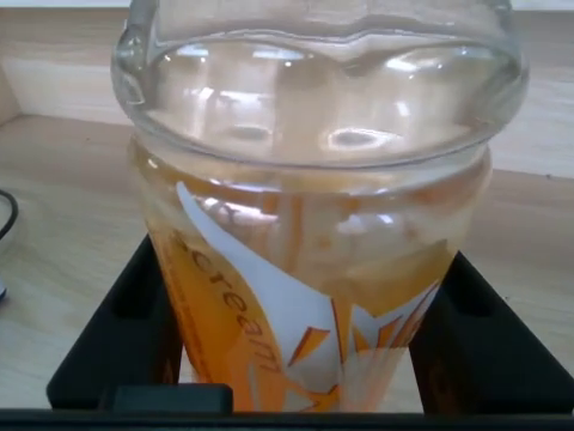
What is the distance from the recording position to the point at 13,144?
1.472 ft

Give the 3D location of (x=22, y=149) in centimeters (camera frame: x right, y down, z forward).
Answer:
(-31.2, -7.8, 43.7)

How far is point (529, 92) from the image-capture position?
341 millimetres

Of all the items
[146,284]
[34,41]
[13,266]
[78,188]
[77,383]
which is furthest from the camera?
[34,41]

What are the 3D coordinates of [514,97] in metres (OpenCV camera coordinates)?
(0.194, -0.101, 0.347)

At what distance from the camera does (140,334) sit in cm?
7.6

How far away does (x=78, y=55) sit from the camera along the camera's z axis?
0.435 meters

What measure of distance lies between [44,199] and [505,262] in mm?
399

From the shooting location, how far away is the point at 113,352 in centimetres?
7.1

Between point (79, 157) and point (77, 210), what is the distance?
0.331 feet

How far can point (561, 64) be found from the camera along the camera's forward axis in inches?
12.61

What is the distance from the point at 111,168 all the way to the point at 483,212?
0.357 metres

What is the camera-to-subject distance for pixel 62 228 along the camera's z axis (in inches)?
12.79

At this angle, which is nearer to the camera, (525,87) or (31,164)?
(525,87)

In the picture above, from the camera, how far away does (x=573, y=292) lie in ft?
0.892

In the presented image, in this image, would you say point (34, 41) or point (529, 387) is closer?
point (529, 387)

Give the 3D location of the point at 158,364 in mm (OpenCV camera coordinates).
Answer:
(-25, 29, 74)

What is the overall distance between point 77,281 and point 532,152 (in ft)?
1.333

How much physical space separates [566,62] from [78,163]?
458 millimetres

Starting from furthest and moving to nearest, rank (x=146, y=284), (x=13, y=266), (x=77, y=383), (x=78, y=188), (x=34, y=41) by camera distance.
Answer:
(x=34, y=41)
(x=78, y=188)
(x=13, y=266)
(x=146, y=284)
(x=77, y=383)

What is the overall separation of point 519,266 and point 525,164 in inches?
5.34

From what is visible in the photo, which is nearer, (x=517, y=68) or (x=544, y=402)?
(x=544, y=402)

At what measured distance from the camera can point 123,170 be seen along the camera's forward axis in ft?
1.290
